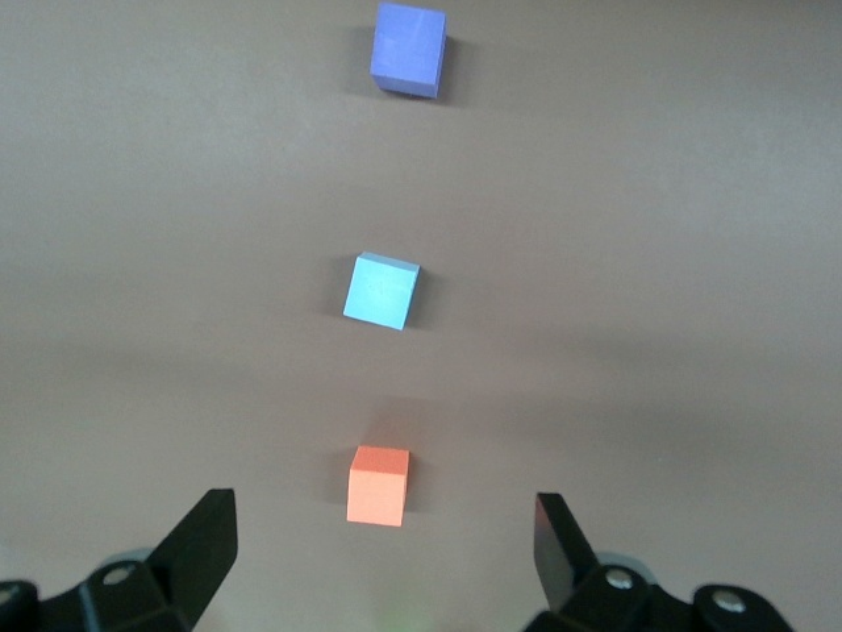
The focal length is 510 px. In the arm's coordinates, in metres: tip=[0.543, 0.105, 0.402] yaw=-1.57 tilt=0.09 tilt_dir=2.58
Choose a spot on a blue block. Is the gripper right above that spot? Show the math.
Blue block: at (383, 291)
Going straight down, the gripper lands at: (429, 301)
Error right in the image ≈ -0.042 m
Error up in the image ≈ 0.019 m
Image right, in the arm's axes = (cos(yaw), sin(yaw)) = (cos(-1.57), sin(-1.57)) = (0.001, -1.000)
Image up, in the arm's axes = (-sin(yaw), cos(yaw)) = (1.000, 0.001)
Move = error right * image right + error up * image up = -0.042 * (0.001, -1.000) + 0.019 * (1.000, 0.001) = (0.019, 0.042) m
Goal = tip + move = (0.543, 0.105) + (0.019, 0.042) = (0.562, 0.147) m
Distance to move = sqrt(0.019^2 + 0.042^2) = 0.046 m
Lined up (within 0.02 m)? 0.046 >= 0.02, so no
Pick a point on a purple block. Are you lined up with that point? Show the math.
Purple block: at (409, 49)
Going straight down, the gripper lands at: (429, 301)
Error right in the image ≈ -0.013 m
Error up in the image ≈ 0.238 m
Image right, in the arm's axes = (cos(yaw), sin(yaw)) = (cos(-1.57), sin(-1.57)) = (0.001, -1.000)
Image up, in the arm's axes = (-sin(yaw), cos(yaw)) = (1.000, 0.001)
Move = error right * image right + error up * image up = -0.013 * (0.001, -1.000) + 0.238 * (1.000, 0.001) = (0.238, 0.013) m
Goal = tip + move = (0.543, 0.105) + (0.238, 0.013) = (0.781, 0.118) m
Distance to move = sqrt(0.238^2 + 0.013^2) = 0.238 m
Lined up (within 0.02 m)? 0.238 >= 0.02, so no
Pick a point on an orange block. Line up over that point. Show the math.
Orange block: at (379, 486)
Going straight down, the gripper lands at: (429, 301)
Error right in the image ≈ -0.053 m
Error up in the image ≈ -0.192 m
Image right, in the arm's axes = (cos(yaw), sin(yaw)) = (cos(-1.57), sin(-1.57)) = (0.001, -1.000)
Image up, in the arm's axes = (-sin(yaw), cos(yaw)) = (1.000, 0.001)
Move = error right * image right + error up * image up = -0.053 * (0.001, -1.000) + (-0.192) * (1.000, 0.001) = (-0.192, 0.053) m
Goal = tip + move = (0.543, 0.105) + (-0.192, 0.053) = (0.351, 0.158) m
Distance to move = sqrt((-0.192)^2 + 0.053^2) = 0.199 m
Lined up already (within 0.02 m)? 0.199 >= 0.02, so no
